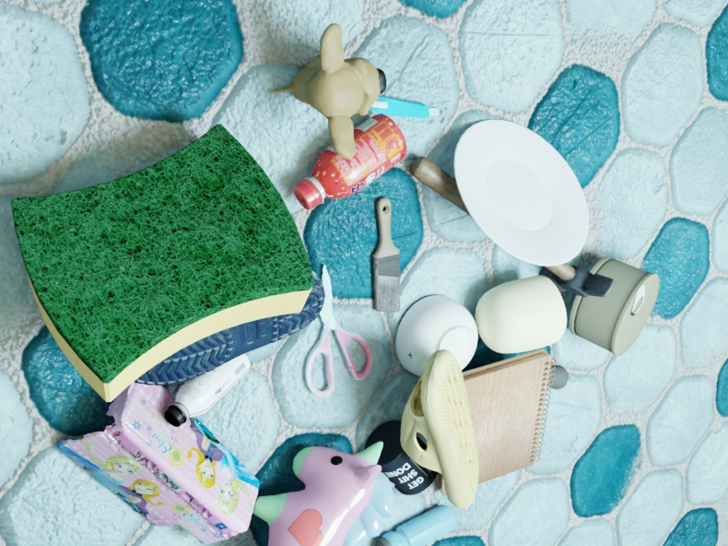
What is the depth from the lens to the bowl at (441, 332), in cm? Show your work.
Edges: (395, 336), (478, 336)
Actual size across the view: about 10.9 cm
Apparent size = 478 - 395 = 83 px
Focal length: about 850 px
Distance = focal length * actual size / apparent size = 850 * 10.9 / 83 = 111.6 cm
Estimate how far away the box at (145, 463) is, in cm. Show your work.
Edges: (111, 403), (244, 531)
Actual size across the view: about 21.5 cm
Apparent size = sqrt((244 - 111)^2 + (531 - 403)^2) = 185 px
Distance = focal length * actual size / apparent size = 850 * 21.5 / 185 = 98.8 cm
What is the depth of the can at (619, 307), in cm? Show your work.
Edges: (632, 266), (593, 343)
Actual size across the view: about 12.5 cm
Apparent size = sqrt((632 - 593)^2 + (343 - 266)^2) = 86 px
Distance = focal length * actual size / apparent size = 850 * 12.5 / 86 = 123.5 cm
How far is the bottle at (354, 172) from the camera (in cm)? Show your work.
Edges: (297, 201), (400, 129)
Actual size across the view: about 14.4 cm
Apparent size = sqrt((400 - 297)^2 + (201 - 129)^2) = 126 px
Distance = focal length * actual size / apparent size = 850 * 14.4 / 126 = 97.1 cm
